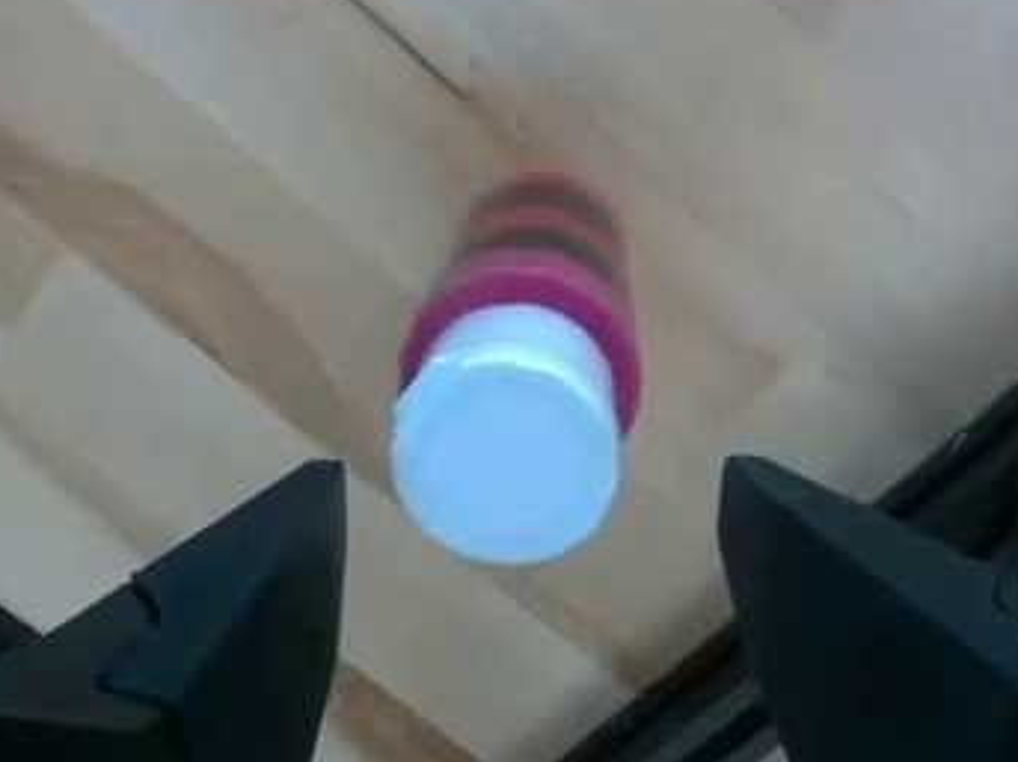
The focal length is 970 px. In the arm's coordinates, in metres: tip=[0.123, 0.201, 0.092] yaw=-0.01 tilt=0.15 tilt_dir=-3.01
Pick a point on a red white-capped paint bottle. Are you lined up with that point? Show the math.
Red white-capped paint bottle: pixel (520, 381)
Going straight down, the gripper lands at: (560, 489)
Error right in the image ≈ -0.006 m
Error up in the image ≈ 0.012 m
Image right, in the arm's axes = (cos(yaw), sin(yaw)) = (cos(-0.01), sin(-0.01)) = (1.000, -0.010)
Image up, in the arm's axes = (-sin(yaw), cos(yaw)) = (0.010, 1.000)
Move = error right · image right + error up · image up = -0.006 · (1.000, -0.010) + 0.012 · (0.010, 1.000) = (-0.006, 0.012) m
Target = tip + move = (0.123, 0.201) + (-0.006, 0.012) = (0.117, 0.213) m
Length of the move = √((-0.006)² + 0.012²) = 0.013 m
Lined up (within 0.02 m)? 0.013 < 0.02, so yes
